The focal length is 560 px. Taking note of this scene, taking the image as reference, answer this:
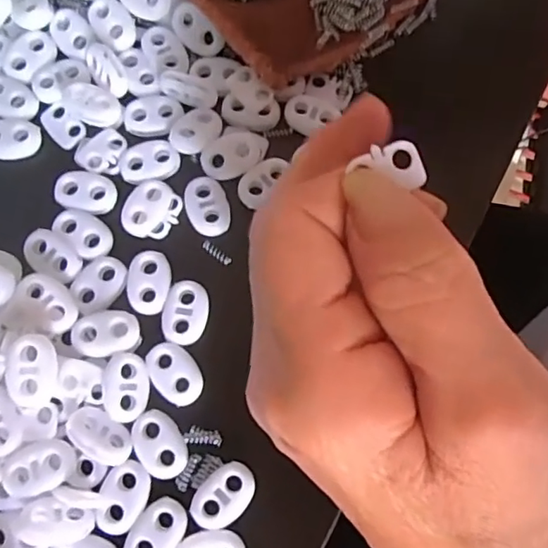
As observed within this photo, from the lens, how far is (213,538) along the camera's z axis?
0.179 meters

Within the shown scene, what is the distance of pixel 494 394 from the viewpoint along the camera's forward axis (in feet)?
0.338

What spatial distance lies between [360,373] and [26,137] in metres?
0.169

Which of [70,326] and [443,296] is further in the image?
[70,326]

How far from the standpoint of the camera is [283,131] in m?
0.220

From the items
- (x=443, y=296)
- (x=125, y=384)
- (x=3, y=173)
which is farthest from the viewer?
(x=3, y=173)

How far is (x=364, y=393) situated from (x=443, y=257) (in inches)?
1.21

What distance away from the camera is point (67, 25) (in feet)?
0.738

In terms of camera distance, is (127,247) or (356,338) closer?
(356,338)

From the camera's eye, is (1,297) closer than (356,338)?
No

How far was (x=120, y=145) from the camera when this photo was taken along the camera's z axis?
217 millimetres

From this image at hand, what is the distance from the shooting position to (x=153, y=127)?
215 mm

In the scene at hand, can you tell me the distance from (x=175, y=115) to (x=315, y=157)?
0.279 feet

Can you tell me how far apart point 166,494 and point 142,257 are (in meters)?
0.081

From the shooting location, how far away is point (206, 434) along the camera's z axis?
7.49 inches

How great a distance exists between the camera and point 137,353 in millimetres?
195

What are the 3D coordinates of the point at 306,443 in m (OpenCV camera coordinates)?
(0.007, 0.035, 0.116)

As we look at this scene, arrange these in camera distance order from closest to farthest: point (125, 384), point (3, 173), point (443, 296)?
point (443, 296) < point (125, 384) < point (3, 173)

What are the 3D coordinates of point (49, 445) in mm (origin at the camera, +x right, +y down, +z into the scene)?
(-71, 54, 178)

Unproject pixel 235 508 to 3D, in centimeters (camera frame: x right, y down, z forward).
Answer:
(-1.2, 7.5, 18.1)

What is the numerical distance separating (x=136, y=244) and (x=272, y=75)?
0.082 m

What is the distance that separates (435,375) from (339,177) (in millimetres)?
52

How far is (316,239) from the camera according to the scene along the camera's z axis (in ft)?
0.407
